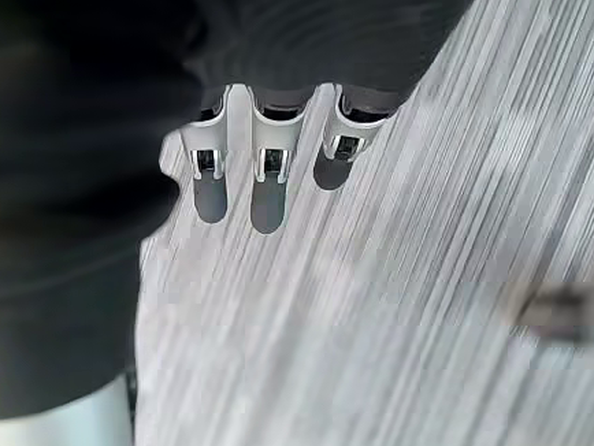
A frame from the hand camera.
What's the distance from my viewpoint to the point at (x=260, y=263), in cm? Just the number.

66.2

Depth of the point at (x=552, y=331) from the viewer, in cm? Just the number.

51.5

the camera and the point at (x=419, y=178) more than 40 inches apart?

no

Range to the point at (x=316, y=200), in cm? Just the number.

64.0

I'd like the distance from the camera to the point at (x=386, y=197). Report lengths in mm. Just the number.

602

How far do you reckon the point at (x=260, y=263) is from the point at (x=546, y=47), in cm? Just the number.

46.2

